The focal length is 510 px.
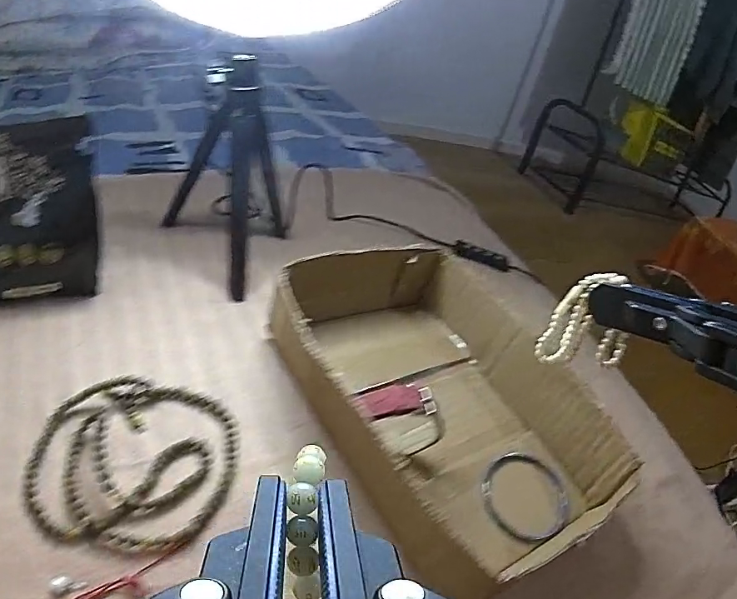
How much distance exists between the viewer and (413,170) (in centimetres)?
79.3

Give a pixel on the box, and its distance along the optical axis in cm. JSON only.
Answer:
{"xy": [289, 330], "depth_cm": 34.2}

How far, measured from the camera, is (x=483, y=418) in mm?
379

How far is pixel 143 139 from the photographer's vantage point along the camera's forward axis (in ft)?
2.183

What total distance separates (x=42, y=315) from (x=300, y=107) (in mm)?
732

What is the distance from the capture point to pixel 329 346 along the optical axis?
391 millimetres

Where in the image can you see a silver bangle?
(526, 501)

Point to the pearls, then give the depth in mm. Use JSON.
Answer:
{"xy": [568, 326], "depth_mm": 223}

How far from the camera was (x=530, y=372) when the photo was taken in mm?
386

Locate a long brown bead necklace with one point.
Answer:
(233, 449)

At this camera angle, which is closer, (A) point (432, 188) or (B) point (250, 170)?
(B) point (250, 170)

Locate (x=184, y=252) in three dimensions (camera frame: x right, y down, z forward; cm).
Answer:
(-16.9, -4.6, 45.3)

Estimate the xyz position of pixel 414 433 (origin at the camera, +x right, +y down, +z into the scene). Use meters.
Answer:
(0.033, 0.092, 0.346)

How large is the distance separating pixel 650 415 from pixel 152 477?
0.471 meters

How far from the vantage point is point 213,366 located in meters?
0.351

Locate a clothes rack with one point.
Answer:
(689, 47)

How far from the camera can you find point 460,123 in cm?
206.7

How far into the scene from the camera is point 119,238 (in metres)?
0.441

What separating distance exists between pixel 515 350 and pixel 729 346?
0.262 metres

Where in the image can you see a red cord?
(107, 591)

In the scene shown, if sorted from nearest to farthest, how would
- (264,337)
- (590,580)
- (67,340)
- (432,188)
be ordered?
1. (590,580)
2. (67,340)
3. (264,337)
4. (432,188)

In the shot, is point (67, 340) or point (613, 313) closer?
point (613, 313)

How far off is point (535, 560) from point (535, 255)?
131.1cm
